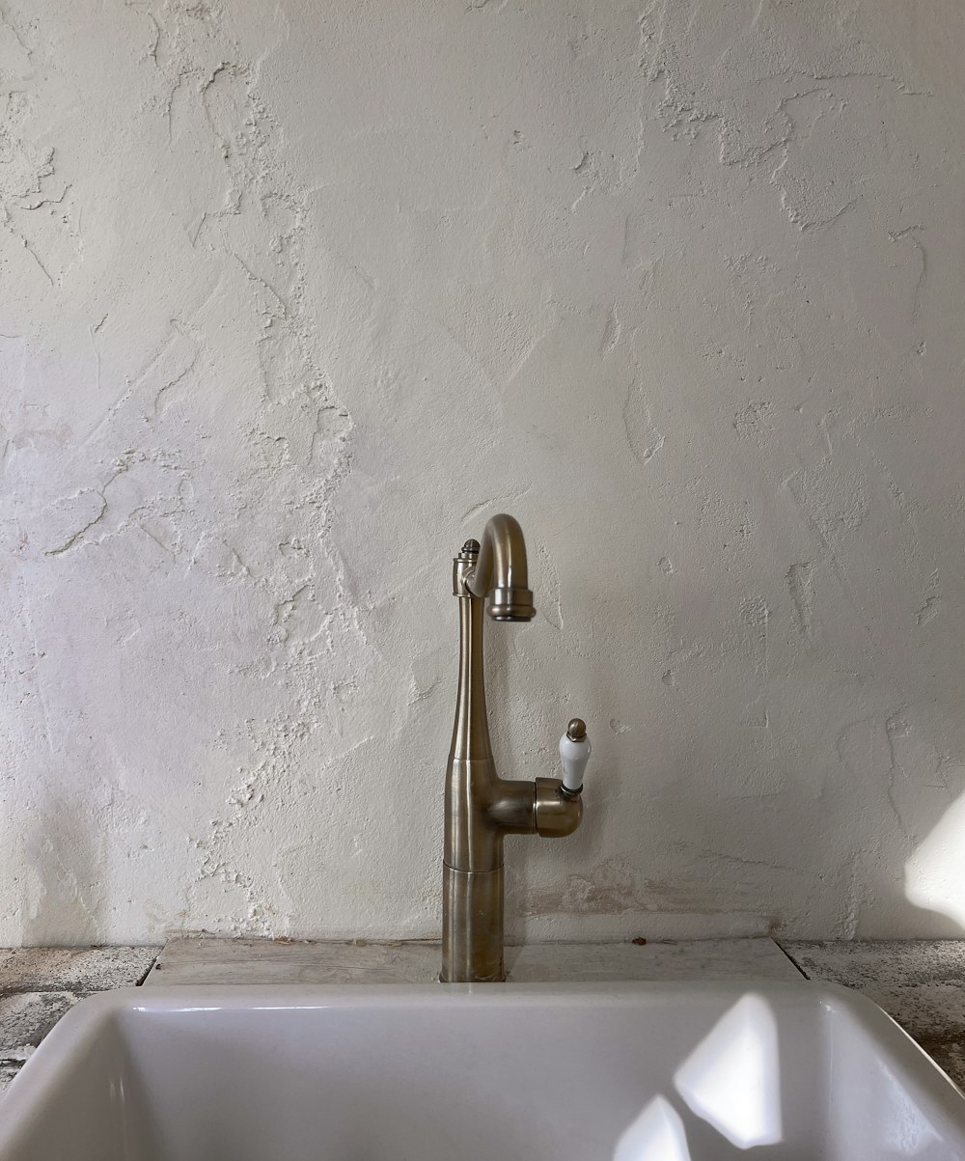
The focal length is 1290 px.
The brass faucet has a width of 4 in.
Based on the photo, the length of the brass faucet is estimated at 13 in.
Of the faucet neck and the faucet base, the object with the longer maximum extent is the faucet neck.
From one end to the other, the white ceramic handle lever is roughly 2 in.
